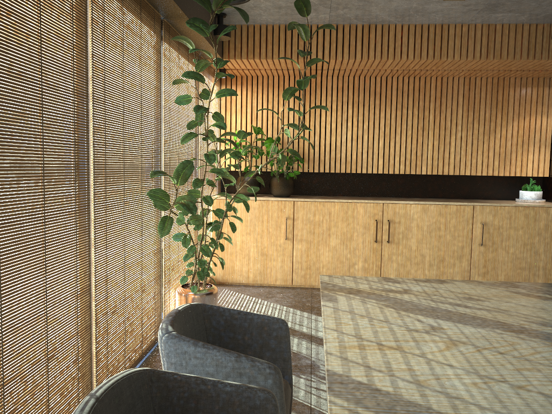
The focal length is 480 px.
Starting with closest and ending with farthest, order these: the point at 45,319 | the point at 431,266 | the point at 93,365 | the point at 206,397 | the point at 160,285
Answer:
the point at 206,397 → the point at 45,319 → the point at 93,365 → the point at 160,285 → the point at 431,266

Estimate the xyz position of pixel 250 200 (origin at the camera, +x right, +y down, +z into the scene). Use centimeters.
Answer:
(-36, -9, 676)

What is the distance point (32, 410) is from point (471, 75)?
6637mm

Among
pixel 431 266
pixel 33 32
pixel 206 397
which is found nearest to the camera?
pixel 206 397

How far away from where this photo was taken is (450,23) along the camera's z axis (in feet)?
19.1

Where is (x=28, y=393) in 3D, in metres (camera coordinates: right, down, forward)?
(-1.27, 0.96, 2.46)

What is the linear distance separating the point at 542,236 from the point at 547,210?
14.4 inches

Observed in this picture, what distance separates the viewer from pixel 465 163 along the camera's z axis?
712cm

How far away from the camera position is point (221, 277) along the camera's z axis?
6.88m

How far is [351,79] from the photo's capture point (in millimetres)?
7101

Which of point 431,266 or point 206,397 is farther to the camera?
point 431,266

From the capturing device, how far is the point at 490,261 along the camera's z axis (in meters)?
6.57

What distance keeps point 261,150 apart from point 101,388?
5654 mm

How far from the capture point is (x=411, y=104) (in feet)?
23.2

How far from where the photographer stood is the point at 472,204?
6510mm

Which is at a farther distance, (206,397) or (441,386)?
(206,397)

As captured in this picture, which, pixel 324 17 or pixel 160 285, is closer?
pixel 160 285

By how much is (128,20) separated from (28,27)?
1365 mm

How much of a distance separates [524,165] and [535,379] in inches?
236

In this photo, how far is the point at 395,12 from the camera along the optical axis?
5456mm

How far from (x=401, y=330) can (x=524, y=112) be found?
5853mm

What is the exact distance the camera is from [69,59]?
278cm

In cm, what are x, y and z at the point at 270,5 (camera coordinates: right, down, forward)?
(-6, -224, 530)
